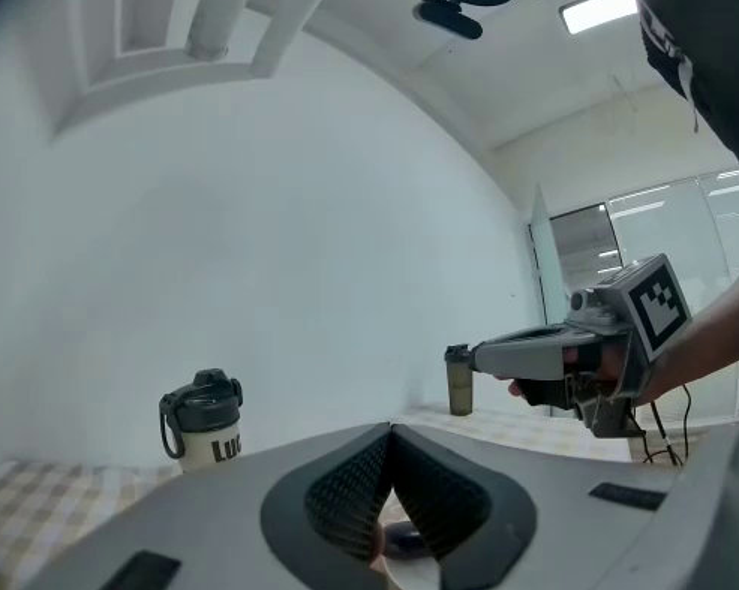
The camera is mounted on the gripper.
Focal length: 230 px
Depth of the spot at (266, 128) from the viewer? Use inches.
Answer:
23.6 inches
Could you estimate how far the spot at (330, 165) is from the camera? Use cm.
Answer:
72.6 centimetres
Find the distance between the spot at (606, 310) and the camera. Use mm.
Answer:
128 millimetres
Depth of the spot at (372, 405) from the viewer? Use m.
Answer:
0.642 metres
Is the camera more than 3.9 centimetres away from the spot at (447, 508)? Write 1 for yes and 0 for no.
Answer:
1
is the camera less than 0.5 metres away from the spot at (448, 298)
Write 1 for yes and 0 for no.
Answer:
0
